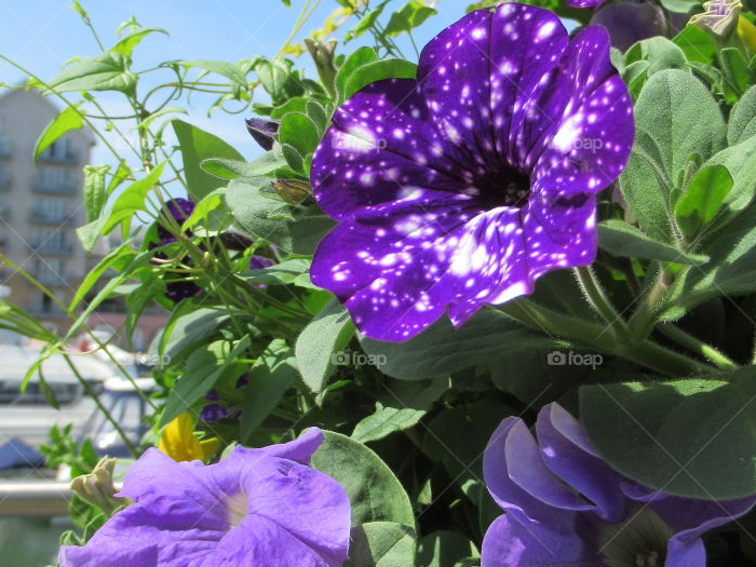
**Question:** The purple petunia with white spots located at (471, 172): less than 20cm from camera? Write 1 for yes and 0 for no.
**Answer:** 0

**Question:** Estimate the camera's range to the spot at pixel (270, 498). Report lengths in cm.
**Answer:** ~27.3cm

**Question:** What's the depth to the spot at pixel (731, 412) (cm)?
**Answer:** ~25.0cm

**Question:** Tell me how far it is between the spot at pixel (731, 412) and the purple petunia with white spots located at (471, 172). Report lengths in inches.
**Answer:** ~2.8in

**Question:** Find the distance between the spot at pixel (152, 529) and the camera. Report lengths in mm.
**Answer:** ~280mm

